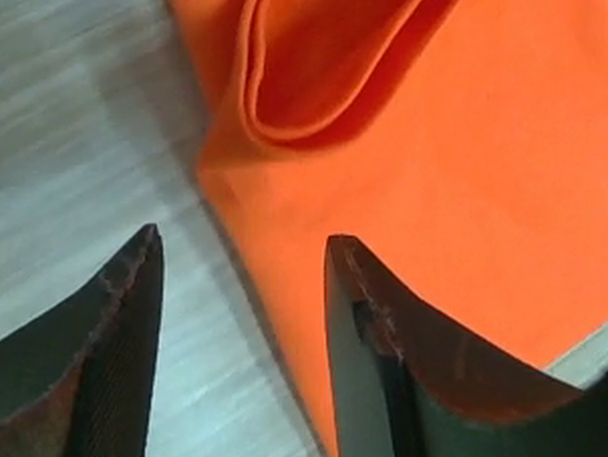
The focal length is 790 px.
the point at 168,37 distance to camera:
16 cm
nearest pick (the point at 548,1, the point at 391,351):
The point at 391,351
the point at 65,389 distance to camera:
8 cm
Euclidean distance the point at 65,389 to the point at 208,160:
10 cm
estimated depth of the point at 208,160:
17 cm
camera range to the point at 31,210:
16 cm
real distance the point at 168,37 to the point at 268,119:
3 cm
